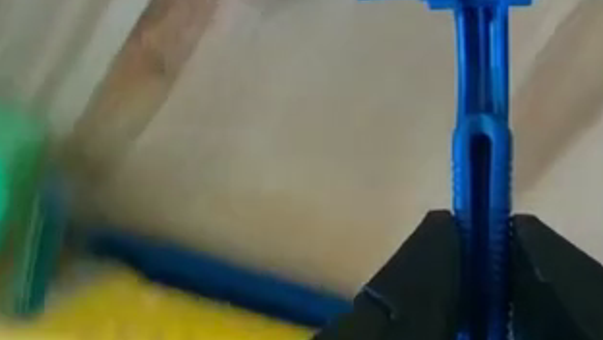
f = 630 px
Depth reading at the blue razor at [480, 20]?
Around 90 millimetres
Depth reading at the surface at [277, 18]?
Around 168 millimetres
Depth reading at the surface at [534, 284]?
Around 77 millimetres
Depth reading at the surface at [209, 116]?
Around 177 millimetres
